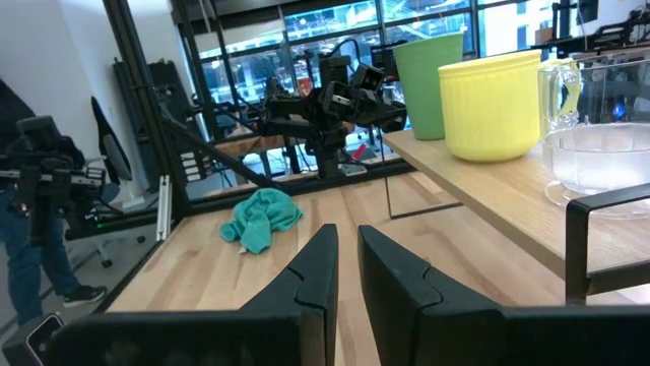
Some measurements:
the green cup depth along approach from the gripper tips ... 324mm
the green cup L/R of the fingertips ... right
